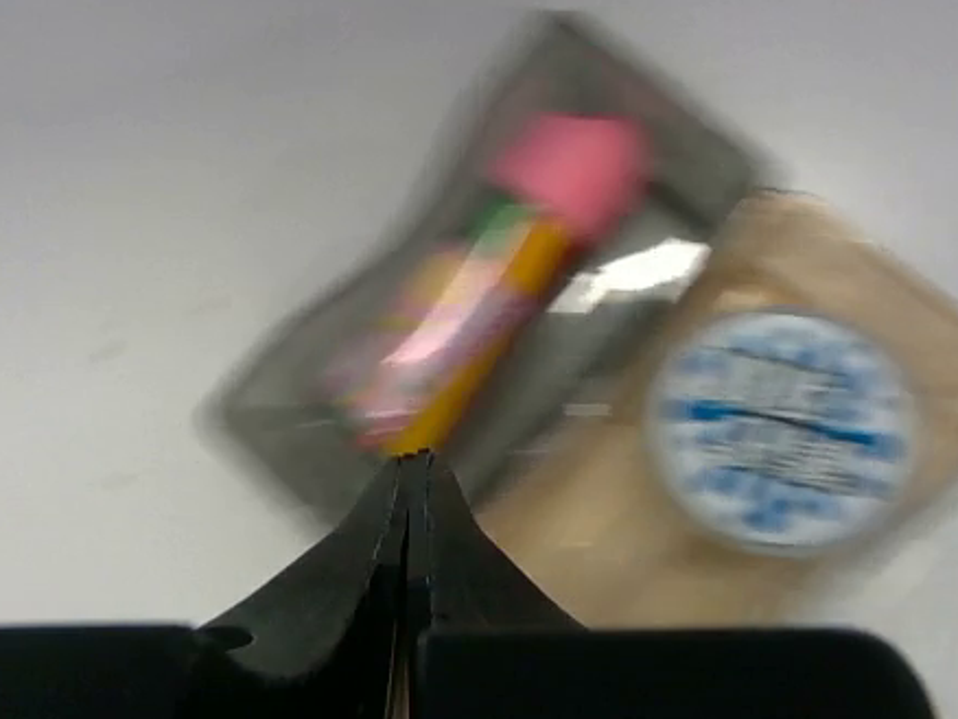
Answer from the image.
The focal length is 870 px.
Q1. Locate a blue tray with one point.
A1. I can't answer that: there isn't a blue tray in the photo.

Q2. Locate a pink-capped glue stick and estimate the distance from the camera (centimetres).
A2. (477, 280), 25.9 centimetres

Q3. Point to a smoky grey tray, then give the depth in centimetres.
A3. (291, 405), 31.0 centimetres

